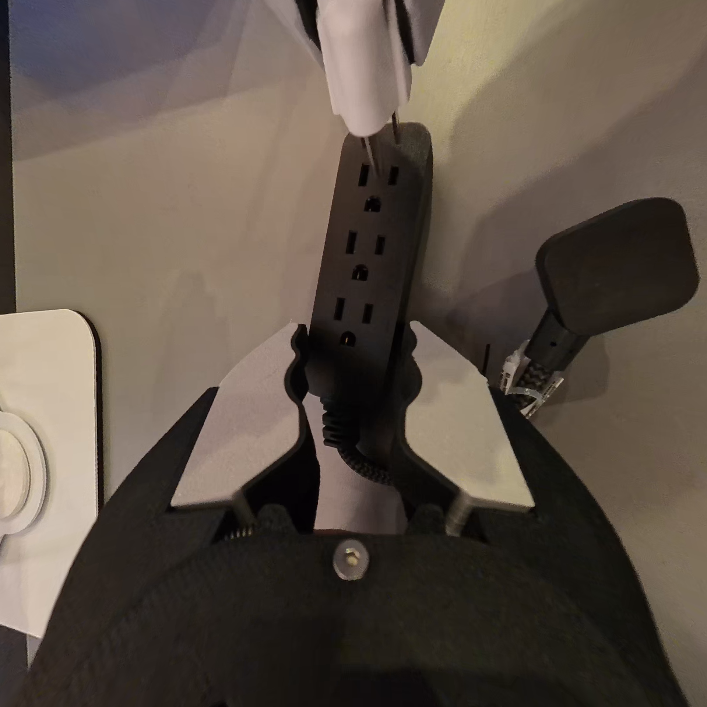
Q: What's the camera's distance to the black three-outlet power strip at x=375, y=237?
A: Close to 12.4 cm.
Q: Which is at a greater distance from the camera, the pale tabletop at x=191, y=229 or point x=565, y=435?
A: The pale tabletop at x=191, y=229 is the farther one.
Q: How far is point x=324, y=136 from me, looking through this camera?
A: 15.6 cm.
